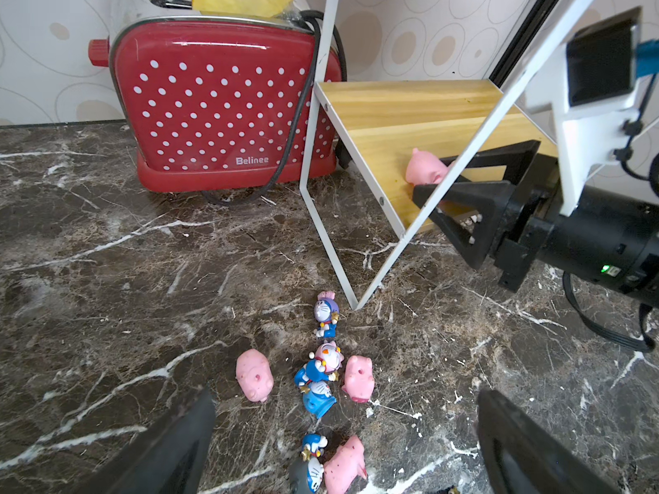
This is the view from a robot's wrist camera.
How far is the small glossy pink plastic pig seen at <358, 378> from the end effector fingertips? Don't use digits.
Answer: Twenty-one centimetres
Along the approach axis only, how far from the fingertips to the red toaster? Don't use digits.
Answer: Twenty-six centimetres
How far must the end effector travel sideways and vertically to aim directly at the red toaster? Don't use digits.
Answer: Thirteen centimetres to the left, eleven centimetres up
